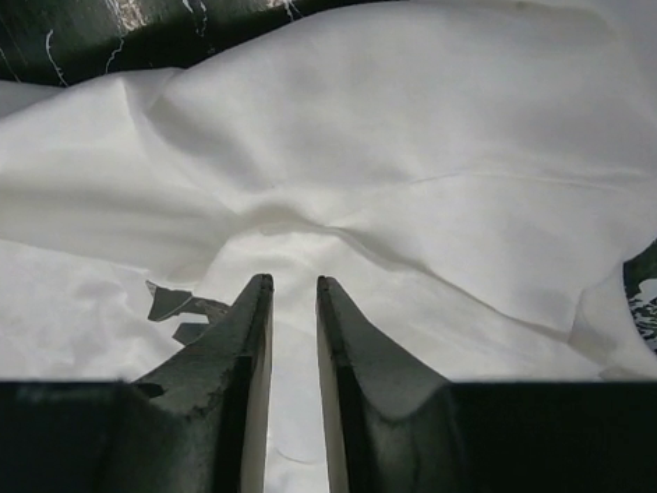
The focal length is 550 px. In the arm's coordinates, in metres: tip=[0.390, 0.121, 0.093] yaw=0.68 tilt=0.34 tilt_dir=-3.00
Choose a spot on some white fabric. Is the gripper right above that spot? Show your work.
White fabric: at (463, 150)
Where the gripper would land: (346, 160)
Gap right in the picture ≈ 0.039 m
Gap up in the picture ≈ 0.007 m
Picture right, in the arm's axes = (cos(yaw), sin(yaw)) = (cos(0.68), sin(0.68)) = (0.778, 0.629)
Picture up, in the arm's axes = (-sin(yaw), cos(yaw)) = (-0.629, 0.778)
Move = gap right × picture right + gap up × picture up = 0.039 × (0.778, 0.629) + 0.007 × (-0.629, 0.778) = (0.026, 0.030) m
Goal = tip + move = (0.390, 0.121) + (0.026, 0.030) = (0.416, 0.151) m
Distance to move = √(0.026² + 0.030²) = 0.040 m
Lined up (within 0.02 m)? 0.040 ≥ 0.02, so no
